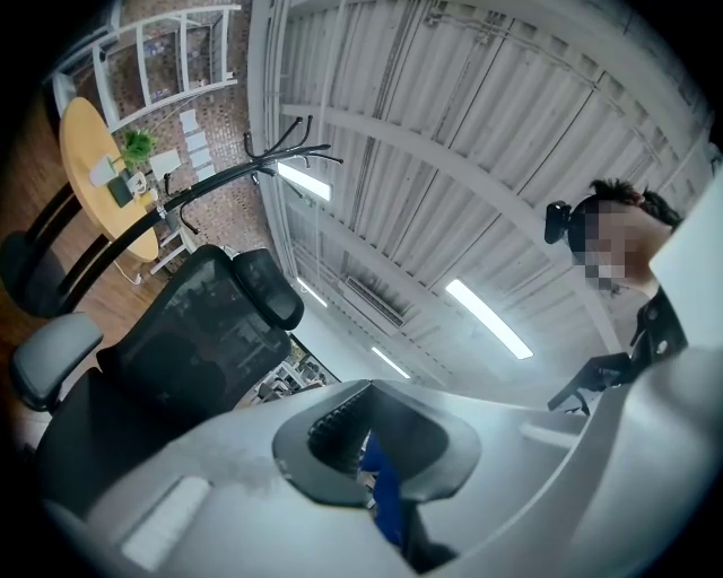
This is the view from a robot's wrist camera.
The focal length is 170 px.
Give me the depth of the spot at pixel (331, 373).
Answer:
3.92 metres.
How much distance lies between the spot at pixel (258, 327) and the spot at pixel (472, 187), point to point?
Answer:
1.67 metres.
depth of the spot at pixel (304, 225)
Answer:
3.11 metres.
Camera-to-spot at pixel (287, 175) range?
Answer:
1.92 metres.
For this image, determine the depth of the spot at pixel (472, 187).
Answer:
1.10 metres.
Tell me the distance from the camera to the spot at pixel (499, 225).
Answer:
1.32 metres.
